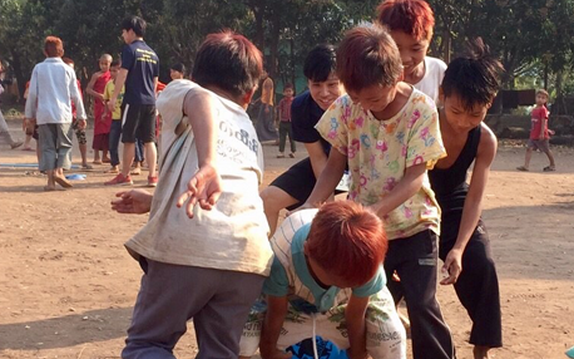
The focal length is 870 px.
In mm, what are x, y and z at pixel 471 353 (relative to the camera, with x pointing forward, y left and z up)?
(4511, -965, -906)

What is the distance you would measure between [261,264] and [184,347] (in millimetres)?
1819

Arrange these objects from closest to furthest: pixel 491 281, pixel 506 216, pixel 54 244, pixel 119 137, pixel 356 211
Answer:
pixel 356 211
pixel 491 281
pixel 54 244
pixel 506 216
pixel 119 137

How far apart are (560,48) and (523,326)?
1697 centimetres

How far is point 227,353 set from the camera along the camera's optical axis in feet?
9.63

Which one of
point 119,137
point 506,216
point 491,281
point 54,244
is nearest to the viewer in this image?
point 491,281

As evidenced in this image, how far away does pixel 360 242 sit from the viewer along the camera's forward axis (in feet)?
9.00

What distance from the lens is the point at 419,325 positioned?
11.1 feet

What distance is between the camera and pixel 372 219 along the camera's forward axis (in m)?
2.83

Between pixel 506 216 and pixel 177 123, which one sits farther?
pixel 506 216

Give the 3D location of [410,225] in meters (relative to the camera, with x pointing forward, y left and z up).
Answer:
(3.39, -0.48, -0.18)

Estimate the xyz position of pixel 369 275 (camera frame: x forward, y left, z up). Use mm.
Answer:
(2799, -265, -309)

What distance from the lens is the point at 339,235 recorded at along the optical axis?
2747 mm

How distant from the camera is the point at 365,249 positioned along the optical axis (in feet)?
9.01

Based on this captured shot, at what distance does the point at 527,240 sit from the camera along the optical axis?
25.2 feet

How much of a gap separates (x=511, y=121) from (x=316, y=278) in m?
20.5

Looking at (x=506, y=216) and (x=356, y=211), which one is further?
(x=506, y=216)

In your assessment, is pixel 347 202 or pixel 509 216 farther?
pixel 509 216

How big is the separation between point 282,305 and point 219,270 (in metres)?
0.37

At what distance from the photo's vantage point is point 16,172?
482 inches

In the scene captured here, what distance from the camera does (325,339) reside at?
3.37 meters

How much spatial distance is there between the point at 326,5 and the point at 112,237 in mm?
16670

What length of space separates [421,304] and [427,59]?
4.69 feet
